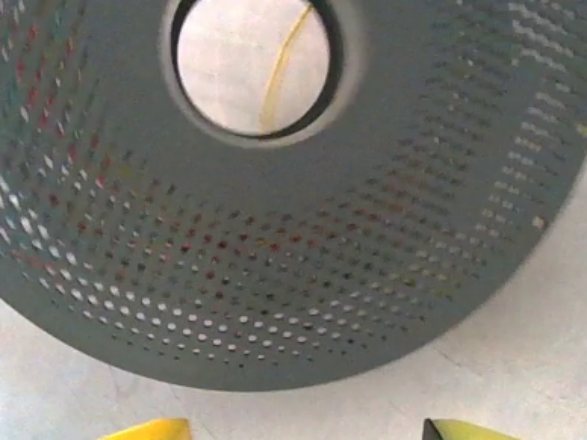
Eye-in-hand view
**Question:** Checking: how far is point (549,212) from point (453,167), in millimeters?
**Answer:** 32 millimeters

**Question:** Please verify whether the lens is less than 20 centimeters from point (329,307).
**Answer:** Yep

